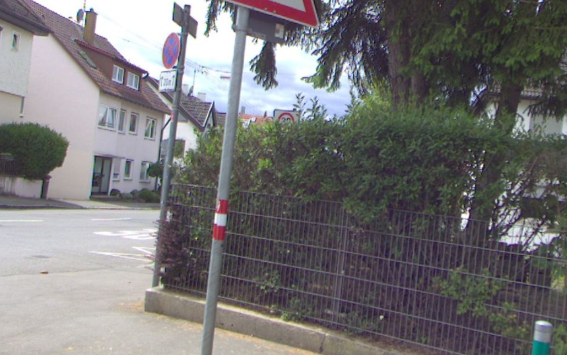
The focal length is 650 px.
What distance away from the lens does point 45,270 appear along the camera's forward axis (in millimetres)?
9380

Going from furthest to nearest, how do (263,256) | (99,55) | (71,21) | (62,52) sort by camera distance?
(71,21), (99,55), (62,52), (263,256)

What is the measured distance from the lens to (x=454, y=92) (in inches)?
248

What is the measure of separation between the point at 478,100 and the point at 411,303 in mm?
1964

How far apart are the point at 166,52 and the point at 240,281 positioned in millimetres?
2884

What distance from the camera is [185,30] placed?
24.4 ft

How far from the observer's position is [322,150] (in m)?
5.66

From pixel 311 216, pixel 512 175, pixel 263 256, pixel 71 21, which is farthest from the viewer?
pixel 71 21

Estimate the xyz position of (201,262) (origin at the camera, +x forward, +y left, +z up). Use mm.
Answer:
(6526, 808, -817)

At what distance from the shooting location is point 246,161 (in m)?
6.40

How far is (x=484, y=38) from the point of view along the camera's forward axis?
5.64 m

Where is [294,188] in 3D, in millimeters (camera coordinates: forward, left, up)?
(5913, -107, -97)

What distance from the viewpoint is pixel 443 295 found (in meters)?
5.12

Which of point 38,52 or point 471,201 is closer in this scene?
point 471,201

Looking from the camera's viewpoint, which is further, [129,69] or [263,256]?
[129,69]

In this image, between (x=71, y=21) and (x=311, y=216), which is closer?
(x=311, y=216)

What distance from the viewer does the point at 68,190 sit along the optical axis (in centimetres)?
3583

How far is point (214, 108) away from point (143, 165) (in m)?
13.5

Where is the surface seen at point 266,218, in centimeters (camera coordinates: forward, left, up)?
(619, 15, -37)

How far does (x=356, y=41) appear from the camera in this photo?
1048 centimetres

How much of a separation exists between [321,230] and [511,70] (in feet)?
7.05

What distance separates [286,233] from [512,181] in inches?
89.5

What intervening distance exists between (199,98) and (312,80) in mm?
57127
